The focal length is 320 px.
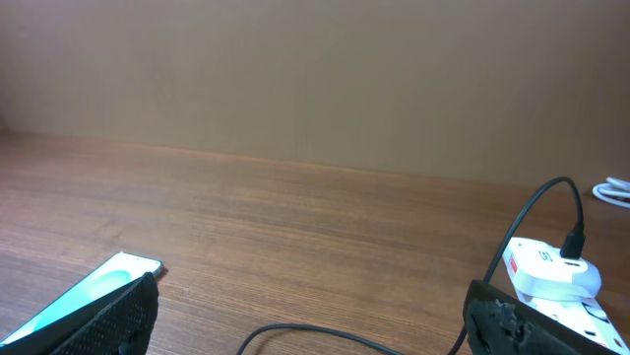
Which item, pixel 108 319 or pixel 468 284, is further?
pixel 468 284

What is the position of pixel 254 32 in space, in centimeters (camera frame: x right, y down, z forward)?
(-10.4, -26.0, 57.4)

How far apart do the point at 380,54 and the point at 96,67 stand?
606mm

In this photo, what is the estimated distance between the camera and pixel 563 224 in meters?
0.45

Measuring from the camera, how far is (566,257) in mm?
304

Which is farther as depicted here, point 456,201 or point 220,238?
point 456,201

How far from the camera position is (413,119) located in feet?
1.85

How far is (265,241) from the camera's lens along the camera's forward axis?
16.32 inches

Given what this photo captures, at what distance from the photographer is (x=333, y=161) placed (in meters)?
0.64

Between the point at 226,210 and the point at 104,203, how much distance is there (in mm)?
199

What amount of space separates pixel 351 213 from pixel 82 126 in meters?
0.71

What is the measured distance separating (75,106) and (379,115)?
708 millimetres

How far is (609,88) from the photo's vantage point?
0.47 meters

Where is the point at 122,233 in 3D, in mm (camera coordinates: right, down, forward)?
(-256, 77, 429)

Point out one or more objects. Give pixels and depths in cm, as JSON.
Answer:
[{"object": "charger", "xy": [553, 274], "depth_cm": 29.0}]

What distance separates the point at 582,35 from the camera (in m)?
0.46

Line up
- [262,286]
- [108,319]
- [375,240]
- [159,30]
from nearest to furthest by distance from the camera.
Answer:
[108,319] → [262,286] → [375,240] → [159,30]

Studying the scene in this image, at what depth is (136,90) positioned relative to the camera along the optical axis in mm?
690
